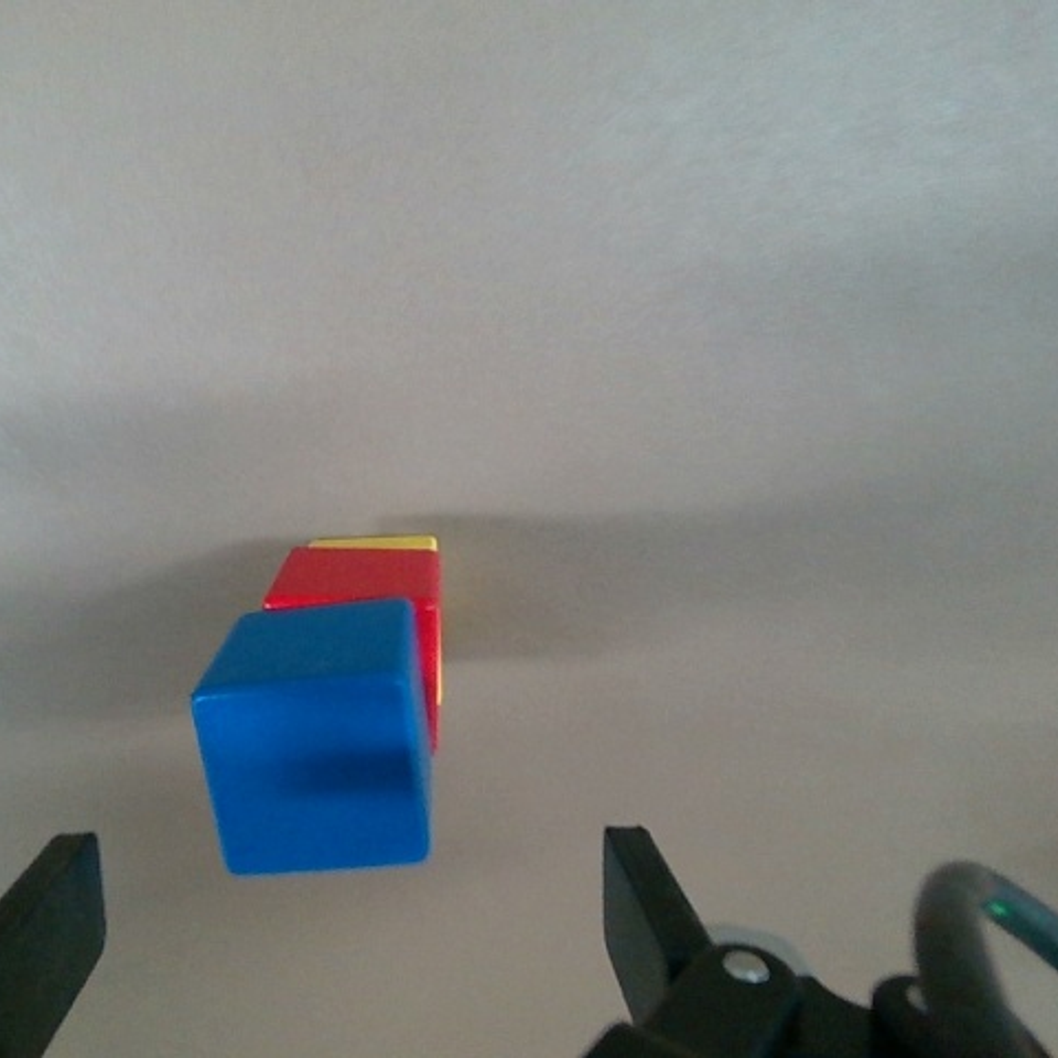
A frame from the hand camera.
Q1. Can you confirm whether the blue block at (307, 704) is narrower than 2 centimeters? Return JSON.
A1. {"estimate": false}

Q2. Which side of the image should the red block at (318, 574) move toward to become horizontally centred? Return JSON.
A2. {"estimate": "right"}

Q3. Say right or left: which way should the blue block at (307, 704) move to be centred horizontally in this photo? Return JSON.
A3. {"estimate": "right"}

